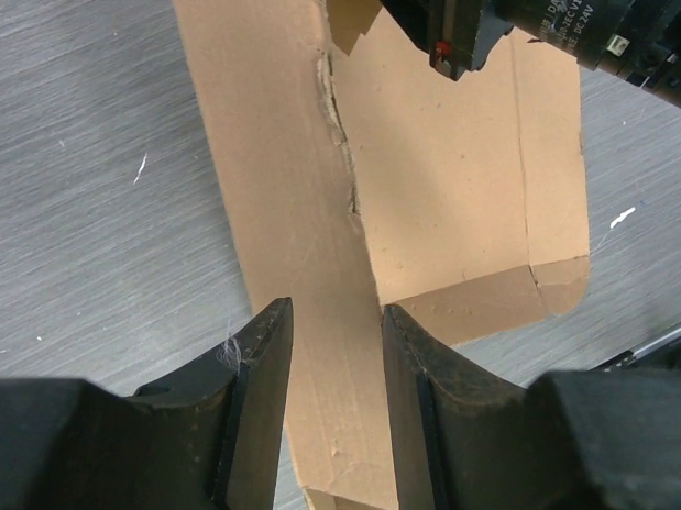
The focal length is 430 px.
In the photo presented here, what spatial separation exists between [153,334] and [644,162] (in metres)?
0.488

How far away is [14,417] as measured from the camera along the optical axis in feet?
0.108

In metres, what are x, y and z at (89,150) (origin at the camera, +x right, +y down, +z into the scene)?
(-0.186, -0.078, 0.317)

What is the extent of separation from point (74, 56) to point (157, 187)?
0.104 metres

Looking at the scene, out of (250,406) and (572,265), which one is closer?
(250,406)

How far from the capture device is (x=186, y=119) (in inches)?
12.83

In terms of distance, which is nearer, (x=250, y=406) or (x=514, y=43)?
(x=250, y=406)

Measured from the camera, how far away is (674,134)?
16.67 inches

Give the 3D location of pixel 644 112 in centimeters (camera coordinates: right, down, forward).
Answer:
(29.1, -13.7, 41.0)

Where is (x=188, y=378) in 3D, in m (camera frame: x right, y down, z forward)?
(-0.028, 0.023, 0.080)

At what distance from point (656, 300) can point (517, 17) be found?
454 millimetres

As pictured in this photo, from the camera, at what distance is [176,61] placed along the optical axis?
315 millimetres

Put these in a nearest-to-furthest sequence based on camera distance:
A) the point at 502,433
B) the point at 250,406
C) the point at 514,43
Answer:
the point at 502,433 → the point at 250,406 → the point at 514,43

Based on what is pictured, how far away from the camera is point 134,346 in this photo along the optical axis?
0.359m

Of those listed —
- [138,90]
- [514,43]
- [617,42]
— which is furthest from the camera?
[514,43]

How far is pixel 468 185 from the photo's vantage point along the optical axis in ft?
1.236

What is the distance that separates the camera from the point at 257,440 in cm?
8.9

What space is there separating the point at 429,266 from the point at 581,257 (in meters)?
0.164

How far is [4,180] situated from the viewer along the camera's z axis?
0.310 metres

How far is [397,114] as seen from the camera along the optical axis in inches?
13.49

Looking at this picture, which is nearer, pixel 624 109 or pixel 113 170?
pixel 113 170

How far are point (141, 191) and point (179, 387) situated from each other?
0.970 feet

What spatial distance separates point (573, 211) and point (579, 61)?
0.307 m
